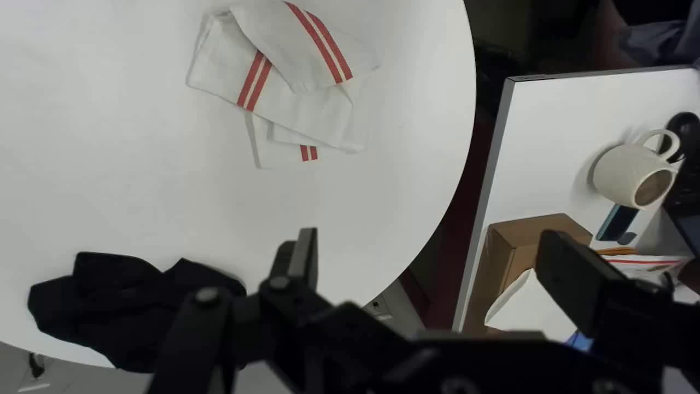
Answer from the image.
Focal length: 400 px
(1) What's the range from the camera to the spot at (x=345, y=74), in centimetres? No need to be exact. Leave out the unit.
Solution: 51
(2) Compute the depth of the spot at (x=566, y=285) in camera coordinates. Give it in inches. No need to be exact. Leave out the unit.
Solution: 6
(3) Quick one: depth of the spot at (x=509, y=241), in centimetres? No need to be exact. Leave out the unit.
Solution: 77
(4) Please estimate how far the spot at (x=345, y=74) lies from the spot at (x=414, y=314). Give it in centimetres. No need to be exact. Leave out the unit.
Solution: 92
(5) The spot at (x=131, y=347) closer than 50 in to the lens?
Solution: yes
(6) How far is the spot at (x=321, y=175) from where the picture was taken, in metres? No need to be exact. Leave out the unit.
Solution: 0.65
